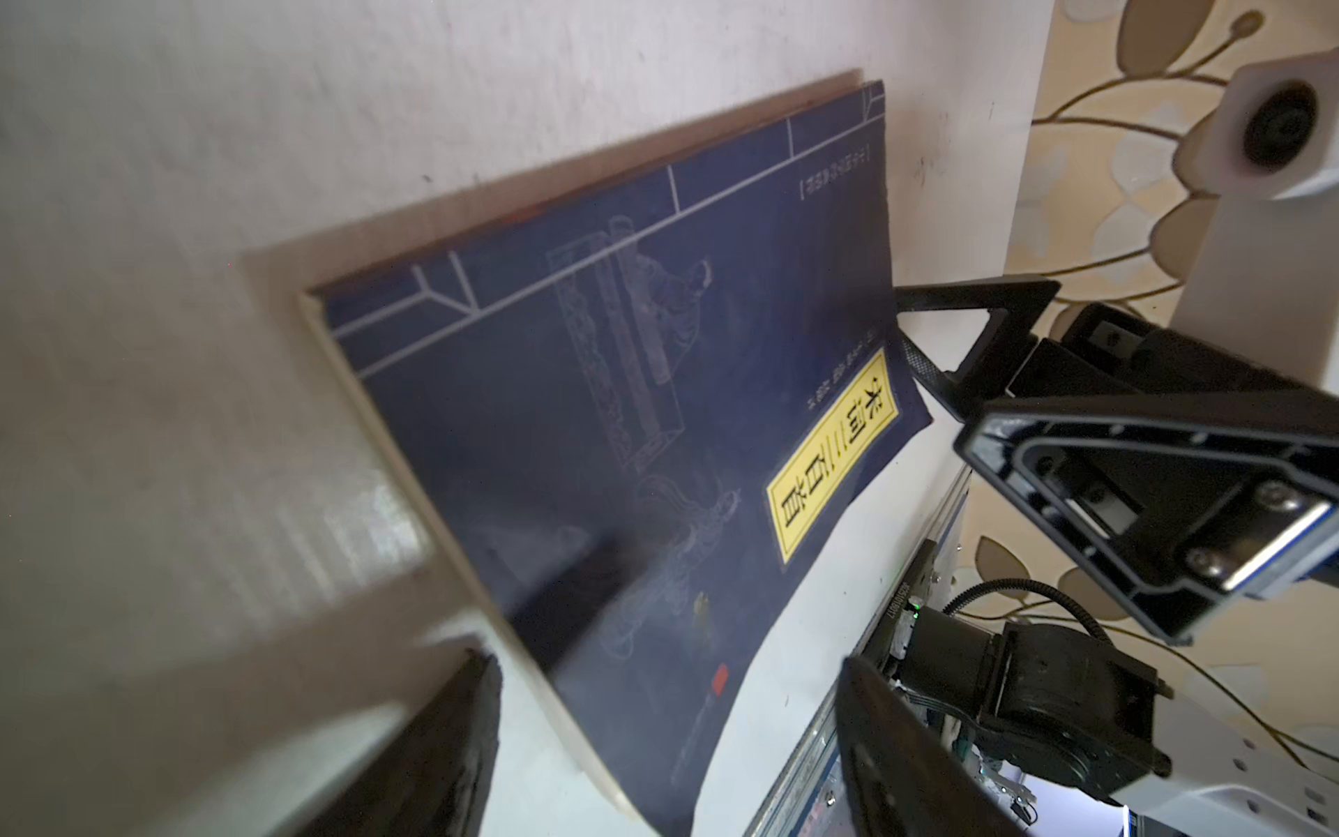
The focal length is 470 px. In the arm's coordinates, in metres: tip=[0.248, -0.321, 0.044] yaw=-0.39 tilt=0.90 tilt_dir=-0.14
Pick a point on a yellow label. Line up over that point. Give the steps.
Yellow label: pixel (862, 411)
Spot straight below the gripper: (601, 634)
Gap right in the image ≈ 0.133 m
Gap up in the image ≈ 0.024 m
Image right, in the arm's axes = (cos(yaw), sin(yaw)) = (cos(-0.39), sin(-0.39)) = (0.925, -0.380)
Image up, in the arm's axes = (-sin(yaw), cos(yaw)) = (0.380, 0.925)
Move = gap right × image right + gap up × image up = 0.133 × (0.925, -0.380) + 0.024 × (0.380, 0.925) = (0.132, -0.028) m
New position = tip + move = (0.248, -0.321) + (0.132, -0.028) = (0.380, -0.349) m
Distance to move = √(0.132² + (-0.028)²) = 0.135 m
Lined up before moving (within 0.02 m)? 0.135 ≥ 0.02, so no
